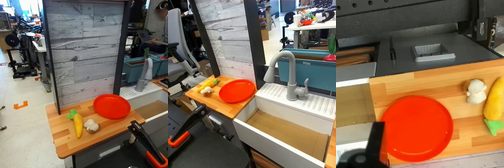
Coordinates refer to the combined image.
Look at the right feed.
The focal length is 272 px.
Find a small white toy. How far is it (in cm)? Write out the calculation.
Pixel: (476, 91)
Endpoints: (476, 104), (477, 79)
Size in pixels = √((477 − 476)² + (104 − 79)²) = 25 px
Actual size ≈ 6.0 cm
Distance from the camera = focal length × actual size / size in pixels = 272 × 6.0 / 25 = 65.3 cm
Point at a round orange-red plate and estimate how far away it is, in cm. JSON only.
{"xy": [417, 127], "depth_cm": 69.1}
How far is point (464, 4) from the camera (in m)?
0.46
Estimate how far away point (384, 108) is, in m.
0.67
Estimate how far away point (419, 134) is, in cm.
69.8
